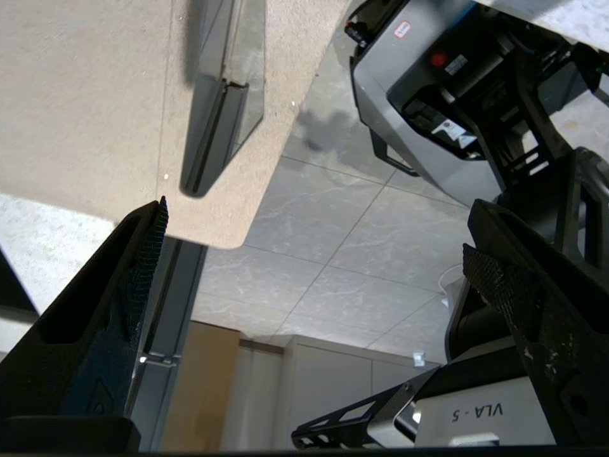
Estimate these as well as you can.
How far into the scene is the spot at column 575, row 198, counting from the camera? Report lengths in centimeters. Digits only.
57.7
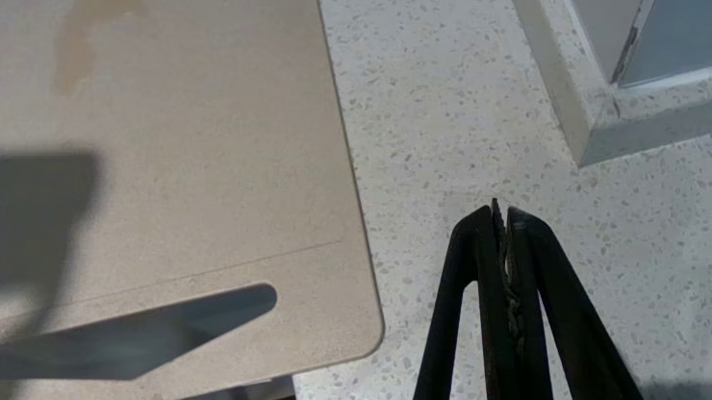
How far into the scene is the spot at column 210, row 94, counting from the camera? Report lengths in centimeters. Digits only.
37.7
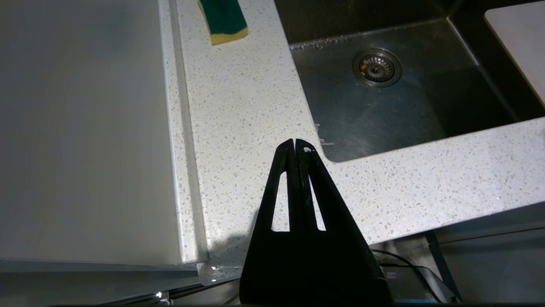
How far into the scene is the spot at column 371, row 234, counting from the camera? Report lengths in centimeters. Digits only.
28.9
